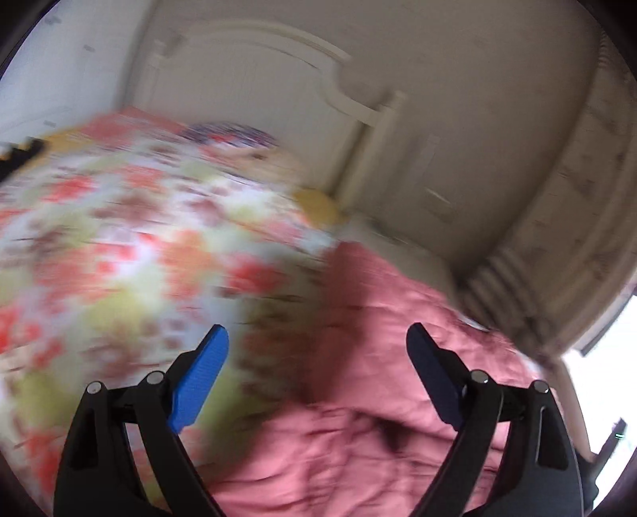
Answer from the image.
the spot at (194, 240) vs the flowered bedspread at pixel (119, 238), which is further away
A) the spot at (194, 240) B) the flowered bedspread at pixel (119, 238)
A)
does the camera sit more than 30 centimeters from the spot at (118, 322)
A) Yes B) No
B)
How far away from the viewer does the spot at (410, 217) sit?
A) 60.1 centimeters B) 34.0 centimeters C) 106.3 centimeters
C)
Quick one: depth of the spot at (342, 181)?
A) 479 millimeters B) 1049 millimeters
B)
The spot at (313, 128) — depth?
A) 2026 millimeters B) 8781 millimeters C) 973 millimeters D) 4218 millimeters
C)
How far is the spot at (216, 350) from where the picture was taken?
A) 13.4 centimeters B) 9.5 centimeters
B)
